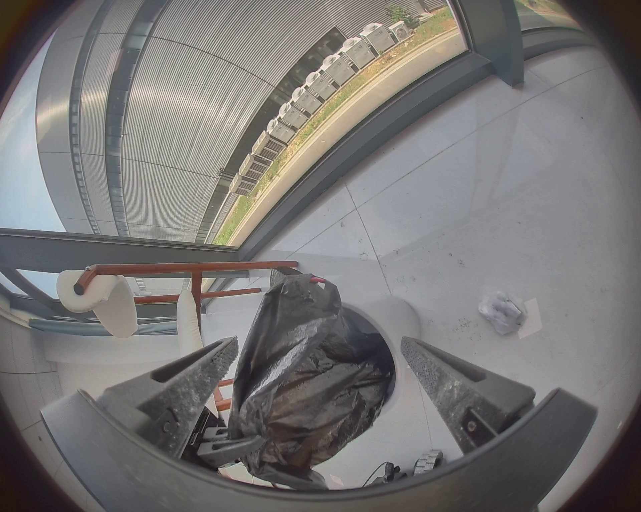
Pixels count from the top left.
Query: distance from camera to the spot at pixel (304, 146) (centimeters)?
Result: 52.3
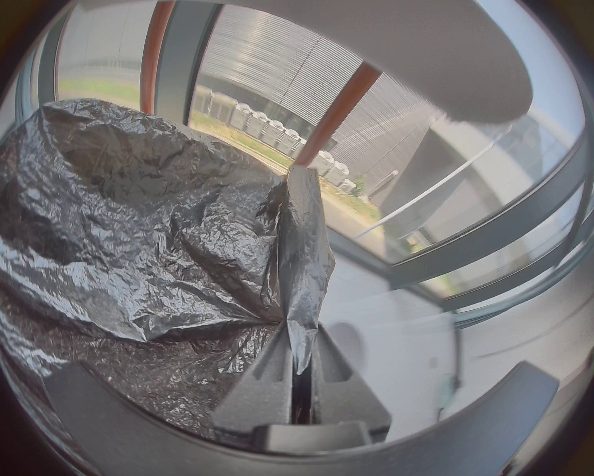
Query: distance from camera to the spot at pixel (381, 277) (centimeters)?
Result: 102.4
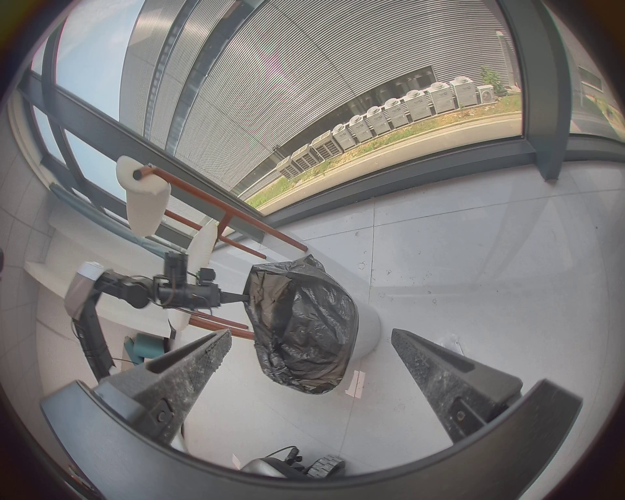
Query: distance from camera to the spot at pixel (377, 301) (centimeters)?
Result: 48.9
